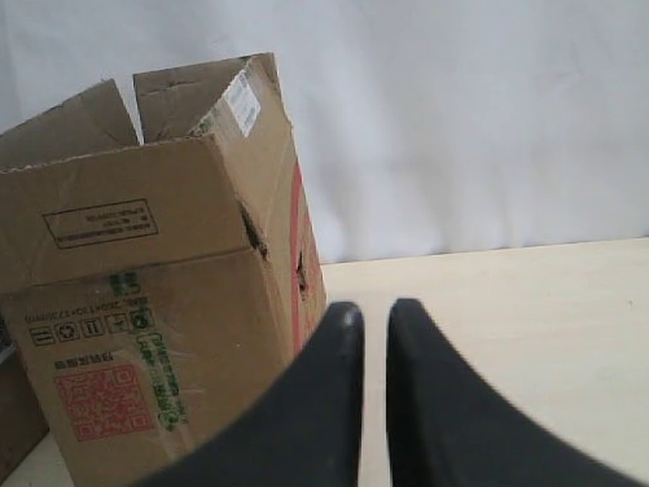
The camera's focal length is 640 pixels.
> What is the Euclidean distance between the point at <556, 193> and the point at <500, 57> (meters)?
0.157
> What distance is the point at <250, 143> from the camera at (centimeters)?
40.4
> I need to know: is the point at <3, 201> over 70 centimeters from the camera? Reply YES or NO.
NO
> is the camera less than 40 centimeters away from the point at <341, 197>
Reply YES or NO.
NO
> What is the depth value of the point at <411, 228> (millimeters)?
699
